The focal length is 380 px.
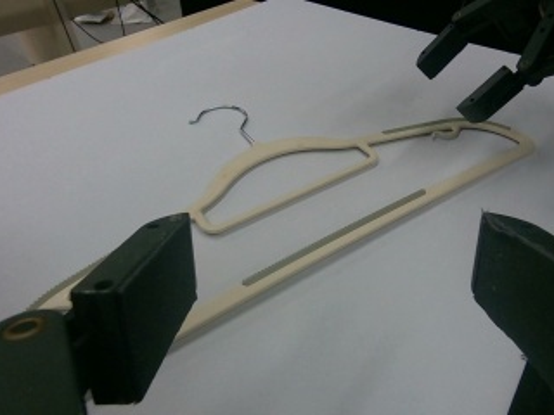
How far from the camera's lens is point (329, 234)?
24.9 cm

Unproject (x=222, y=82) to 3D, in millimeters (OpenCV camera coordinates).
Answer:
(-58, -136, 409)

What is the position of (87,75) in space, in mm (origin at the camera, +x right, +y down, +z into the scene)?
(-207, -146, 424)

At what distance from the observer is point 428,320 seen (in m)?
0.203

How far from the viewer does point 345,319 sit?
0.206 meters

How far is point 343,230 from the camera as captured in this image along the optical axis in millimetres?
251

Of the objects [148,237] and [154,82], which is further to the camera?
[154,82]

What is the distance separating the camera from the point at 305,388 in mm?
180

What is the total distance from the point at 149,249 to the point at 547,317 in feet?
0.265

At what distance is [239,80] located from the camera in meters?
0.411

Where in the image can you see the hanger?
(302,173)

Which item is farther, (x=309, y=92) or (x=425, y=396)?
(x=309, y=92)

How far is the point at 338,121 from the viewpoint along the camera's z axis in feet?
1.141

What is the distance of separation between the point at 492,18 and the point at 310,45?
9.65 inches

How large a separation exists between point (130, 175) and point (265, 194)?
109 millimetres

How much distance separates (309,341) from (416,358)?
56 millimetres

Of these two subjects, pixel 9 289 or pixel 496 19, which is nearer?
pixel 9 289

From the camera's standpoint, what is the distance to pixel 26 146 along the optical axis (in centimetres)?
33.2
